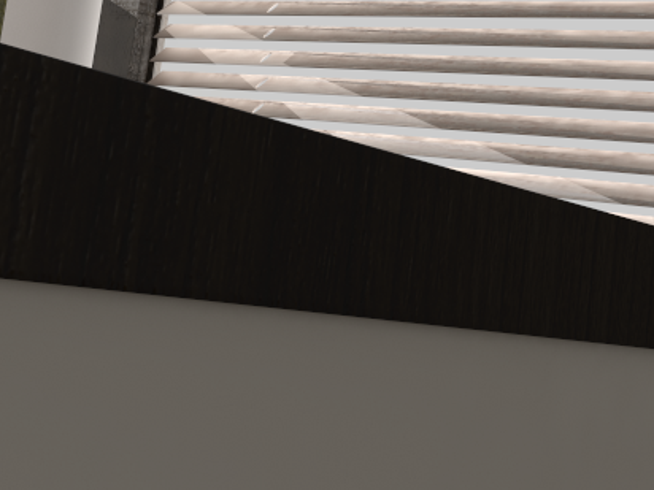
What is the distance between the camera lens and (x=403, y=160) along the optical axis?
458 millimetres

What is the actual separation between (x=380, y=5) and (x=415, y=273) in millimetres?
1387

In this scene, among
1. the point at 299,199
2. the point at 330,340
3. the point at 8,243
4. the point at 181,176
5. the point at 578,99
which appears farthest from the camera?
the point at 578,99

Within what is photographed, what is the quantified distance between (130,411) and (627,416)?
0.32 meters

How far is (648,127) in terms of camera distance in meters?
1.60

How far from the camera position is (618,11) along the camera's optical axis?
5.32ft

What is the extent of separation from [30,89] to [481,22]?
1083 cm

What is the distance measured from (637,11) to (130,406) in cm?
134

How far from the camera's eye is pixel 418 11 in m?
1.77

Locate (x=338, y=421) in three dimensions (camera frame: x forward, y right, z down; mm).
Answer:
(452, 3, 55)

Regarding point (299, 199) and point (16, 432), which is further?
point (299, 199)

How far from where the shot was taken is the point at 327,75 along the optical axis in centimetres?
1063

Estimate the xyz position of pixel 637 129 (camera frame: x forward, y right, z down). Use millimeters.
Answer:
(1605, 346, -131)

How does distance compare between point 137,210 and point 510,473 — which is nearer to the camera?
point 137,210

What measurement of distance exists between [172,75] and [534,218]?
5.01 feet

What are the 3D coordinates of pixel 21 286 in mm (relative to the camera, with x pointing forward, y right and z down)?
(334, -73, 10)

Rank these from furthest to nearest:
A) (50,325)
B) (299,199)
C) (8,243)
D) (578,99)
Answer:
(578,99) → (299,199) → (50,325) → (8,243)

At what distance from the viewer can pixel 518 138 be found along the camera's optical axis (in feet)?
36.3

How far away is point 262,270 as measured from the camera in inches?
15.9

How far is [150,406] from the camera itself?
0.38 m

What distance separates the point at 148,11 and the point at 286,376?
1.65 metres

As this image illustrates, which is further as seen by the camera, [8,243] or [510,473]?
[510,473]

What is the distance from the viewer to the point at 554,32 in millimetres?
1680
